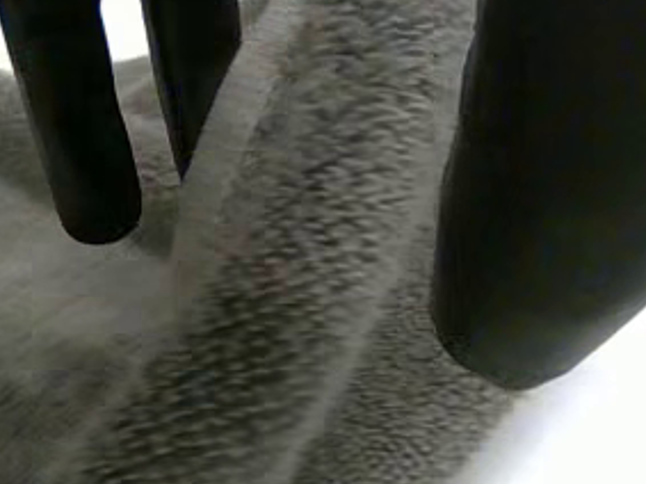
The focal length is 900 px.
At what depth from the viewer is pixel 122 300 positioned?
0.227 m

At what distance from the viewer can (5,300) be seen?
22.8 centimetres

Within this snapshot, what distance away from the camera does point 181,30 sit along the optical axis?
0.147 m

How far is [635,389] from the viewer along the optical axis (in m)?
0.218

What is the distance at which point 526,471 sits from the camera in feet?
0.632

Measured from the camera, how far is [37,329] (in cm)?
21.5

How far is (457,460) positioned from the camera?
0.616 feet

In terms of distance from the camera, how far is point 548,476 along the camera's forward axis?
0.629ft
